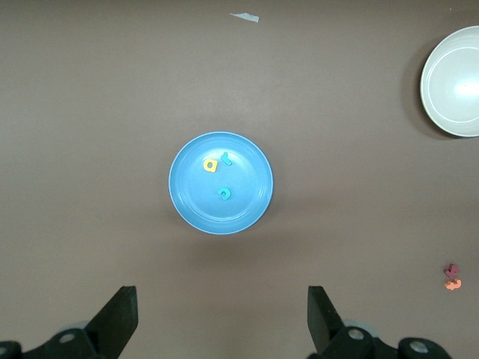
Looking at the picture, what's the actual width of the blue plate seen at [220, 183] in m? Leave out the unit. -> 0.197
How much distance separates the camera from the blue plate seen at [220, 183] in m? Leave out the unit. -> 0.569
